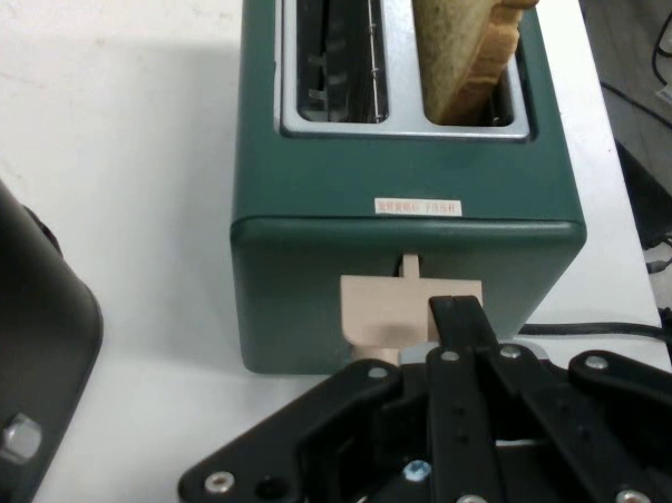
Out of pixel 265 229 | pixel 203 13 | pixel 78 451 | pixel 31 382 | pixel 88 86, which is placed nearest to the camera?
pixel 265 229

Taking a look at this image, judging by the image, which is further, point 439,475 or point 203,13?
point 203,13

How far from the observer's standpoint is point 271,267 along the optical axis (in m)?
0.24

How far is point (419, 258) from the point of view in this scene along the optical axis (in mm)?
239

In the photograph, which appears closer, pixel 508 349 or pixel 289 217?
pixel 508 349

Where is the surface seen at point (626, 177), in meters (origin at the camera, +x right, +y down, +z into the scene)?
(0.471, -0.120, 1.096)

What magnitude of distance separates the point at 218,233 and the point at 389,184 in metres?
0.19

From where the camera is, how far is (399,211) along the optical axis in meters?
0.23

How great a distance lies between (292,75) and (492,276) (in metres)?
0.11

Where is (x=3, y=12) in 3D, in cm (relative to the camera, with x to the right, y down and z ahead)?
(-23.1, -16.7, 47.7)

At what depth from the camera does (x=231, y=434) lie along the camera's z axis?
34.6 centimetres

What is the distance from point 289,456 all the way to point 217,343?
260 millimetres

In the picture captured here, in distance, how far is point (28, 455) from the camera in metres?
0.30

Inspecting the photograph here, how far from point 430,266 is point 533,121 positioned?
0.225 ft

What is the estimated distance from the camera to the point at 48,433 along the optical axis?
12.60 inches

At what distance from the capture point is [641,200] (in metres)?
1.07

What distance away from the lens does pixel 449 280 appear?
23.2cm

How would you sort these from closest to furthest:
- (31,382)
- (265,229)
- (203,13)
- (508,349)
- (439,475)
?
1. (439,475)
2. (508,349)
3. (265,229)
4. (31,382)
5. (203,13)

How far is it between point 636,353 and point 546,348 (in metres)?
0.05

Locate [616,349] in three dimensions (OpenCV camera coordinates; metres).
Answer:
(0.159, 0.056, 0.383)

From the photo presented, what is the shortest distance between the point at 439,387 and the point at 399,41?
0.17 metres

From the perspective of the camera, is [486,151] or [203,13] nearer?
[486,151]

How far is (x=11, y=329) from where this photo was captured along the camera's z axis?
0.895 feet
